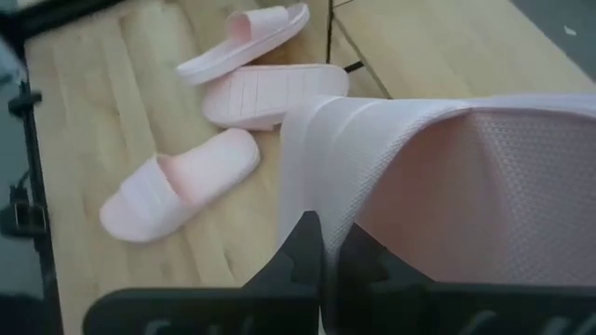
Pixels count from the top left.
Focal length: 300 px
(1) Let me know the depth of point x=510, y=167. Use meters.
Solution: 0.120 m.
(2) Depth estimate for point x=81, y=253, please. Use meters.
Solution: 0.452 m.
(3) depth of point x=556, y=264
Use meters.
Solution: 0.119 m.
